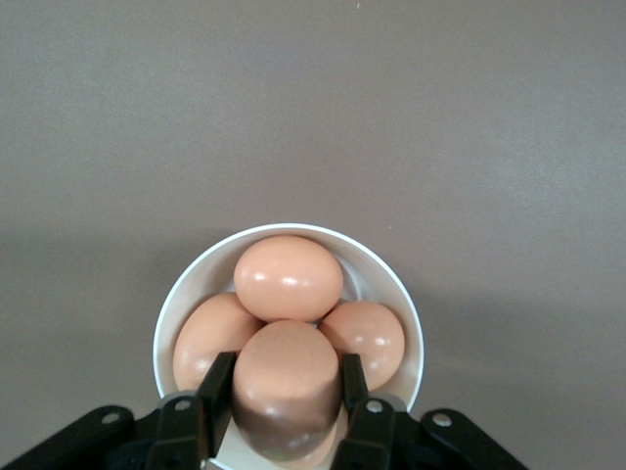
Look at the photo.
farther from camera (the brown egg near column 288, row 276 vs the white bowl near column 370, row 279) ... the white bowl
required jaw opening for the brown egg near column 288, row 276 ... 1.8in
